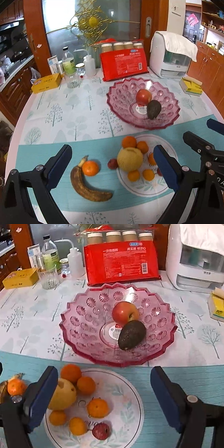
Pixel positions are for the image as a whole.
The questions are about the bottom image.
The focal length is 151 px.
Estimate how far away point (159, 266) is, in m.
0.639
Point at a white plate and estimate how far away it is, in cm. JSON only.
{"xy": [128, 417], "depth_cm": 25.3}
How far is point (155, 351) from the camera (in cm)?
28.1
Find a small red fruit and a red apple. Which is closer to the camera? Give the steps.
Small red fruit: pixel (100, 430), depth ≈ 21.5 cm
Red apple: pixel (124, 312), depth ≈ 37.4 cm
Comparison: 21.5 < 37.4
Answer: small red fruit
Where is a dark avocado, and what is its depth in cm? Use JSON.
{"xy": [132, 334], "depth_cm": 32.9}
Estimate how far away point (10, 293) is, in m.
0.592
